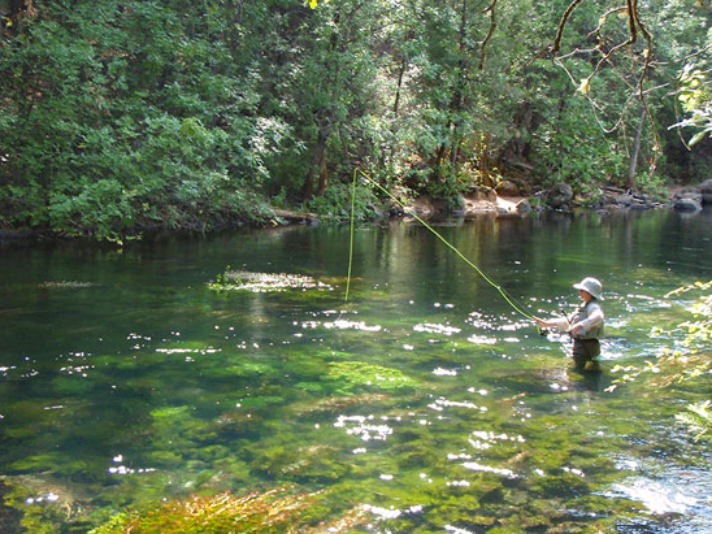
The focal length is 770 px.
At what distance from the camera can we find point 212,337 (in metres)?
10.7

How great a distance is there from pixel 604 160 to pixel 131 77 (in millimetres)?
27657

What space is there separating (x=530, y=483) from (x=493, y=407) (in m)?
1.88

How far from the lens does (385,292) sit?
567 inches

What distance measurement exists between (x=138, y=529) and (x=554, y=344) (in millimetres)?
7021

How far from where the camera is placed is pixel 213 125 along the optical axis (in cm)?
2416

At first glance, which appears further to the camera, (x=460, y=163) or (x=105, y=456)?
(x=460, y=163)

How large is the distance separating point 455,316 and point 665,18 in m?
37.5

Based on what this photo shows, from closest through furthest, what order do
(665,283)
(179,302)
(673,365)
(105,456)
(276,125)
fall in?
(105,456) < (673,365) < (179,302) < (665,283) < (276,125)

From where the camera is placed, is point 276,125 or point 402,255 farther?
point 276,125

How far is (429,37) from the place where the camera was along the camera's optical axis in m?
33.0

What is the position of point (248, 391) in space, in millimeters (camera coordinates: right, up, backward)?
(-1155, -1346, -8340)

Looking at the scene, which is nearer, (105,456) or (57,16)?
(105,456)

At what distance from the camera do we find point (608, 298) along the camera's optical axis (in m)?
14.2

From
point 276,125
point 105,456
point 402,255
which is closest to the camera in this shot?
point 105,456

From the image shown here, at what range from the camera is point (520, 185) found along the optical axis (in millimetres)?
41131

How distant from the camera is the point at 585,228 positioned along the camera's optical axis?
2849cm

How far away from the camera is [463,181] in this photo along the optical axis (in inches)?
1454

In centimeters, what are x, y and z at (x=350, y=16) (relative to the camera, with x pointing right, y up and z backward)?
(-20, 868, -2696)

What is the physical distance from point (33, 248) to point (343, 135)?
13.3 metres

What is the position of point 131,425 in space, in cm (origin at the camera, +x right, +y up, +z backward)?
(-209, -148, -722)

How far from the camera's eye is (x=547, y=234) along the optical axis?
25.7m

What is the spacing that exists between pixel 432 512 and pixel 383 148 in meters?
26.1
